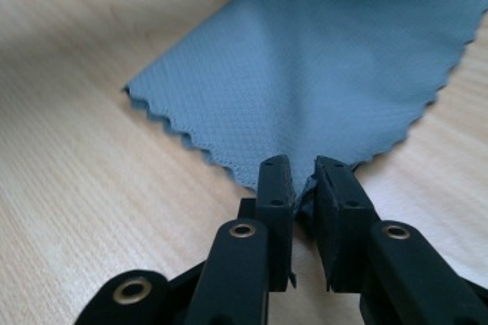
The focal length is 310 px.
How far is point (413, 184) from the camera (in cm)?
11.9
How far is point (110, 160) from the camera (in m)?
0.137
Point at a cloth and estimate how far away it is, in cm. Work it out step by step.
Position in the image: (300, 78)
Opposite edges: (130, 96), (435, 96)
Size in the image = 435 - 130 = 305 px
True size ~ 14.5 cm
Depth = focal length * true size / size in the image = 310 * 14.5 / 305 = 14.7 cm
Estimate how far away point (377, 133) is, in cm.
12.5
